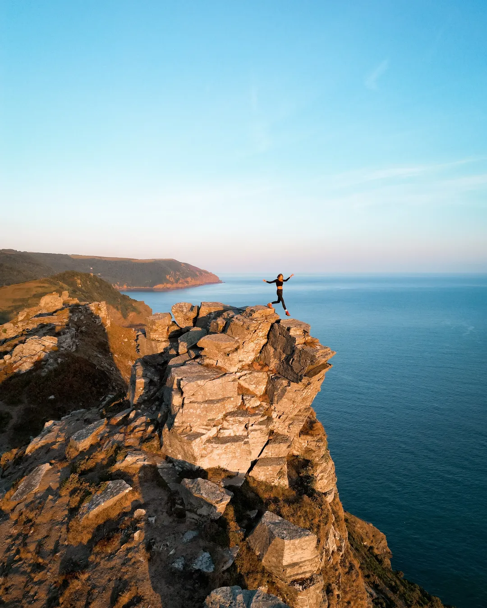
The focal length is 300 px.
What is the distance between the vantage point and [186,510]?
14234 millimetres

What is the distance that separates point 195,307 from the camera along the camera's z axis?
26.2 meters

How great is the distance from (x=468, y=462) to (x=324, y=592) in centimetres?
5506

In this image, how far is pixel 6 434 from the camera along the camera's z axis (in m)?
28.2

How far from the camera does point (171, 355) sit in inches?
936

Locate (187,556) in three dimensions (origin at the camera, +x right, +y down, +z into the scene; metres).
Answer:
(-2.34, 10.55, 12.30)

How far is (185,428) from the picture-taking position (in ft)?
54.5

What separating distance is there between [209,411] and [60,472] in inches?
400

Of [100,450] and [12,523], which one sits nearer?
[12,523]

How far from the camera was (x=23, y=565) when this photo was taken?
12.6 meters

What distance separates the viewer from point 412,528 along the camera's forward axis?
42.0 meters

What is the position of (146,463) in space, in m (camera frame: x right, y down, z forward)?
(-5.52, 9.05, 16.77)

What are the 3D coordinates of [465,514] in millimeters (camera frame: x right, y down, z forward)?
(32930, 31389, 43875)

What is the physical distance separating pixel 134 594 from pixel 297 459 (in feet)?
40.6

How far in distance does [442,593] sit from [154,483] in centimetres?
4135

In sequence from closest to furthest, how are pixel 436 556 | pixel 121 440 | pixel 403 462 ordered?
pixel 121 440 < pixel 436 556 < pixel 403 462

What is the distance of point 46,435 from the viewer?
75.4 ft

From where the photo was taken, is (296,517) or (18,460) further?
(18,460)

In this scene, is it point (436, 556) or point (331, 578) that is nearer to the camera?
point (331, 578)

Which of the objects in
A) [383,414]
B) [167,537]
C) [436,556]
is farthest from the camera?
[383,414]

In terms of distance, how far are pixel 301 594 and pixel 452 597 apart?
37992mm

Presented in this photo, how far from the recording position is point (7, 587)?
1172cm

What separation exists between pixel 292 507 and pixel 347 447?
152 feet
